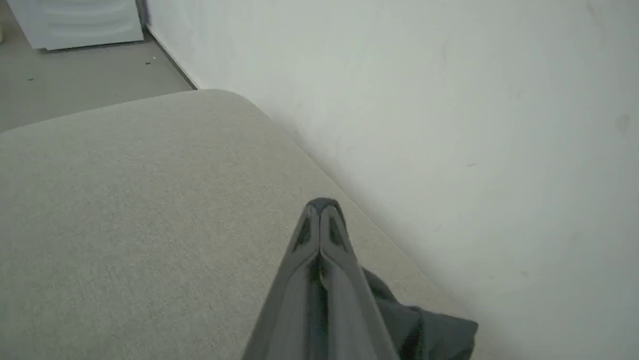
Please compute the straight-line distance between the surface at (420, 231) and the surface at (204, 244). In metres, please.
0.348 metres
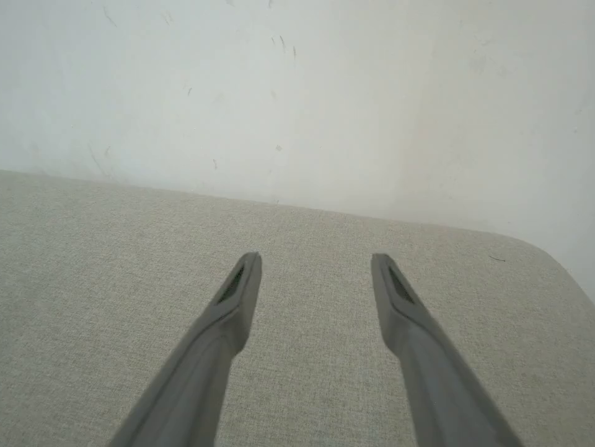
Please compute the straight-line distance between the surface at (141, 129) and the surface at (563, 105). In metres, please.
0.691 metres
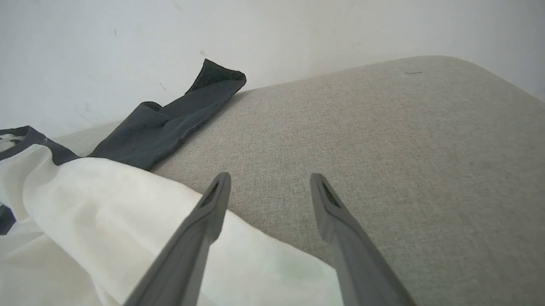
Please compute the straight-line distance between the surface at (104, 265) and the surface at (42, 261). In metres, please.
0.054 metres
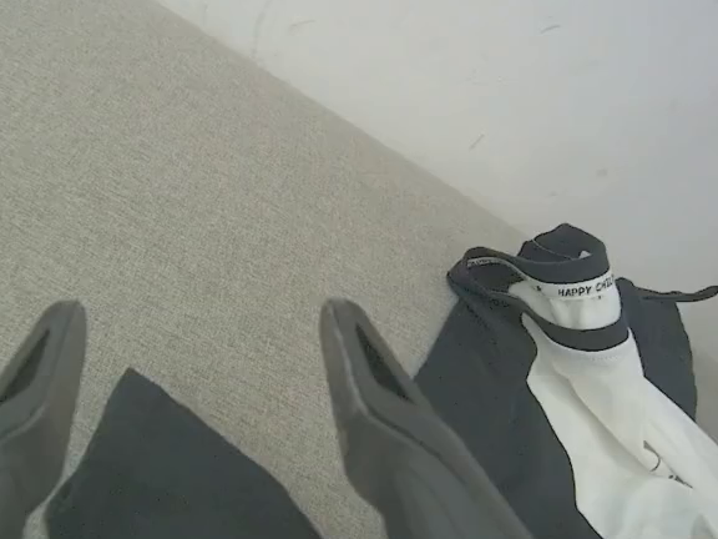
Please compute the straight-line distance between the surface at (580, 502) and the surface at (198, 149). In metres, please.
0.307 metres
